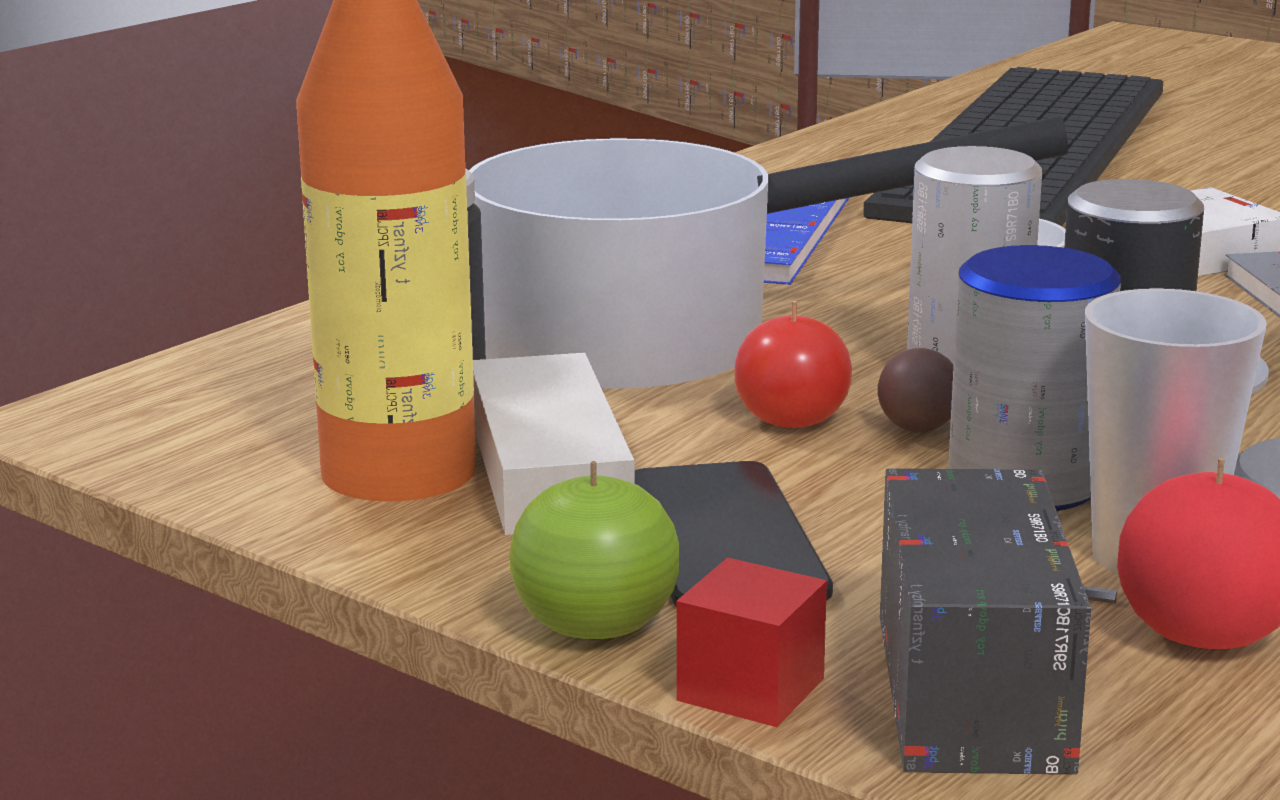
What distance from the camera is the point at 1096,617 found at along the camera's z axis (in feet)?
2.932

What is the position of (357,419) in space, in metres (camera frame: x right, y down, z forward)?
(-0.132, 0.009, 0.996)

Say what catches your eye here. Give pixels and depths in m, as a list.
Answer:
- block (543, 427): 1.007 m
- pot (659, 268): 1.123 m

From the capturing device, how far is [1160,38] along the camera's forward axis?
6.499 ft

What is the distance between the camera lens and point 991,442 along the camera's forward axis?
98.4 centimetres

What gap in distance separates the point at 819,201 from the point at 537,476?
305mm

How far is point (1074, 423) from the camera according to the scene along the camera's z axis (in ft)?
3.198

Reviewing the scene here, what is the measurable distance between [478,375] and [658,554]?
0.813 feet

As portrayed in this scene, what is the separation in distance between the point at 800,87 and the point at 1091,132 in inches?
59.25

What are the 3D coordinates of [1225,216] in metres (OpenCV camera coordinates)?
(0.368, -0.115, 1.337)

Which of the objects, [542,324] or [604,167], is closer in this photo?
[542,324]

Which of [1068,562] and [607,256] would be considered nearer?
[1068,562]

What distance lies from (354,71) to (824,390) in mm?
288

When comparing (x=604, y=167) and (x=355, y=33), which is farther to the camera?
(x=604, y=167)

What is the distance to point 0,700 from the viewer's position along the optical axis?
249.3cm

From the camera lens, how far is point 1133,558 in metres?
0.852

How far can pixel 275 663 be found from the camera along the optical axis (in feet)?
8.443

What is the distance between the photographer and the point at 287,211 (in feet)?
14.376
